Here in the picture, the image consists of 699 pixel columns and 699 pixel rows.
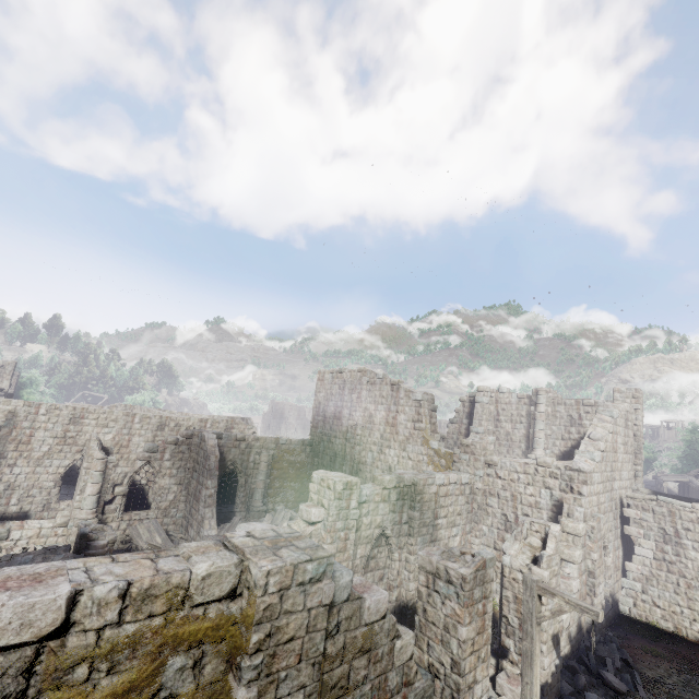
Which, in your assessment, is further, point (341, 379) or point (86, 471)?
point (341, 379)

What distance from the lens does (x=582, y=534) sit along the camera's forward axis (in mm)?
14031

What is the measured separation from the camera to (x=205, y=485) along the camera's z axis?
20.1 meters

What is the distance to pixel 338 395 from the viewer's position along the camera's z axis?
28.6m

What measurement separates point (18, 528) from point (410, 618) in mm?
19023

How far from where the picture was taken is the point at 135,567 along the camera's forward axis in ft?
13.8

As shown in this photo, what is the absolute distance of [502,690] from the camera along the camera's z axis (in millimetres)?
10219

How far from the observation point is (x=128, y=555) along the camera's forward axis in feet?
14.7

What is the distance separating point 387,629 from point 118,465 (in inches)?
911

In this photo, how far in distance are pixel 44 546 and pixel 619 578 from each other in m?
28.3

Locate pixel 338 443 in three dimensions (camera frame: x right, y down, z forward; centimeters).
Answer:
(-90, 740, 2739)

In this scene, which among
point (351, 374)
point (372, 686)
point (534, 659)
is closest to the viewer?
point (372, 686)

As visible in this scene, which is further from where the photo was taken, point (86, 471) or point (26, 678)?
point (86, 471)

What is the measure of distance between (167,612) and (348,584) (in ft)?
9.62

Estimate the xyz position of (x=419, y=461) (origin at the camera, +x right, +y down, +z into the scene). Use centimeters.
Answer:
(433, 688, 2147)

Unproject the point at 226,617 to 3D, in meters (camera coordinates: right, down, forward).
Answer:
(-1.59, 3.47, 4.52)

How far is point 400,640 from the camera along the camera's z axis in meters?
6.71

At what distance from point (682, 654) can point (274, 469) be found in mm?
22903

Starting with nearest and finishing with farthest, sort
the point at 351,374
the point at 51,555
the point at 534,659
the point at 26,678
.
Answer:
1. the point at 26,678
2. the point at 534,659
3. the point at 51,555
4. the point at 351,374

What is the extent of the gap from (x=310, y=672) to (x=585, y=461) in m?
15.9

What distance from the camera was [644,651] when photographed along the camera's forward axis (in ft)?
45.9

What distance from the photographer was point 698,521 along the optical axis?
53.0 feet

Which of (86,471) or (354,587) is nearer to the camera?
(354,587)
